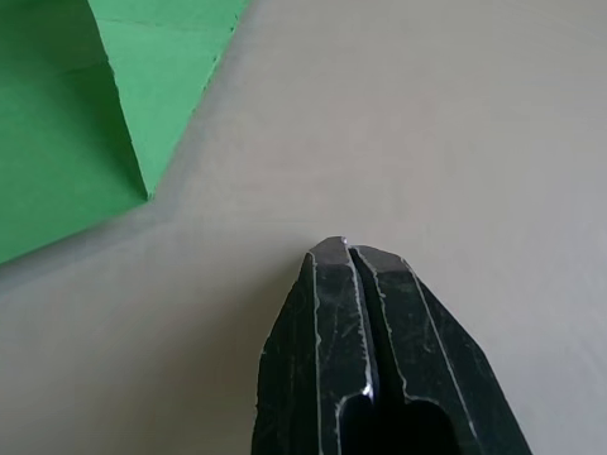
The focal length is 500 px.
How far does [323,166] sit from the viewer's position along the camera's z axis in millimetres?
120

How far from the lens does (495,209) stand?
119mm

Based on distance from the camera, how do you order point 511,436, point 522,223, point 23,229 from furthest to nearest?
1. point 522,223
2. point 23,229
3. point 511,436

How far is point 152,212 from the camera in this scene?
104 millimetres

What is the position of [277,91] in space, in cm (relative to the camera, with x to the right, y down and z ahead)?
(-0.7, -3.5, 12.5)

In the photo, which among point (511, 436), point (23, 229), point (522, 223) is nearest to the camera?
point (511, 436)

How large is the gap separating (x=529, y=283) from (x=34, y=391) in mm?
103

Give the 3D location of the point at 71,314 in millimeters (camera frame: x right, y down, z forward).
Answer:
(-43, 16, 94)

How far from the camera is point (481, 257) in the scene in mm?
114

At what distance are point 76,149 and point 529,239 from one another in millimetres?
104

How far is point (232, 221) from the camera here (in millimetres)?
110

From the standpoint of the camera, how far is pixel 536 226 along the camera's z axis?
0.12 meters

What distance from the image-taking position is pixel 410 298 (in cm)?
7.2

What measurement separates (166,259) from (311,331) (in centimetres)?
4.6

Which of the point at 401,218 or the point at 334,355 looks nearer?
the point at 334,355

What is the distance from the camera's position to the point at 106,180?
0.10 meters

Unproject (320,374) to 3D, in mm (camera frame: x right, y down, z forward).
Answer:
(2, 18, 60)

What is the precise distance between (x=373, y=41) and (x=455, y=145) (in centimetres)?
3.9

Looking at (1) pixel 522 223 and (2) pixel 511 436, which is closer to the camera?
(2) pixel 511 436

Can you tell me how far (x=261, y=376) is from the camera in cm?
6.6

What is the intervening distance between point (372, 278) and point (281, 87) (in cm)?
6.9

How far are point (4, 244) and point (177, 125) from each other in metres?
0.04

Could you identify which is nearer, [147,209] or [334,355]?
[334,355]
